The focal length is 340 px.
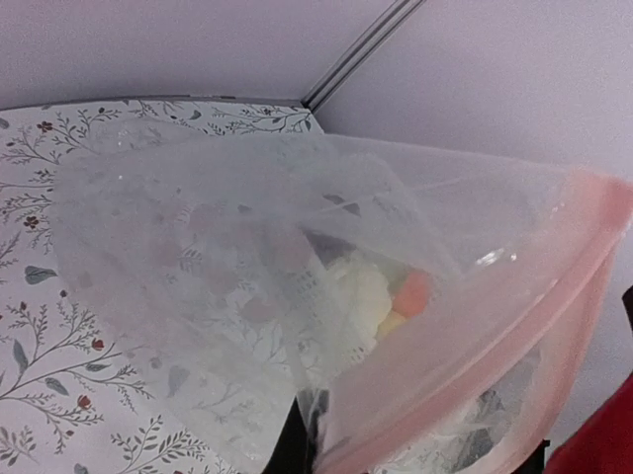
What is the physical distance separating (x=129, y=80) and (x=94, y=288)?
0.286 metres

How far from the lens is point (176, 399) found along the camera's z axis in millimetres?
265

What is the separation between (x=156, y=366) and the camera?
0.893 feet

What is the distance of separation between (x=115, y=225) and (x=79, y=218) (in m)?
0.039

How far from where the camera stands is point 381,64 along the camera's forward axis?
1.954ft

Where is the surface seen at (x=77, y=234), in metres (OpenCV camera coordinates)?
(-0.229, 0.002, 0.274)

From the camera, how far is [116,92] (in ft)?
1.252

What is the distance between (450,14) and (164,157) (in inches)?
20.98

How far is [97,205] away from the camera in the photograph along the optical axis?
0.298 meters

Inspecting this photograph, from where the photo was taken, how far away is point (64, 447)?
0.180 meters

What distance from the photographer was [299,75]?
1.970 feet

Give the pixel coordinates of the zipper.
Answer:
(514, 325)

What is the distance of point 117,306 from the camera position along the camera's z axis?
27.2 cm

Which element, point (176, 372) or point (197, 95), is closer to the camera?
point (176, 372)

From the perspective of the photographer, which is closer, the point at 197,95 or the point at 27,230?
the point at 27,230

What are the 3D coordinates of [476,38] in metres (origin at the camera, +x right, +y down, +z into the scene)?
(0.282, -0.338, 0.471)

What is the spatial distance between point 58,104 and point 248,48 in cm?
28.8

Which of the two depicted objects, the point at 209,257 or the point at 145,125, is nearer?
the point at 209,257
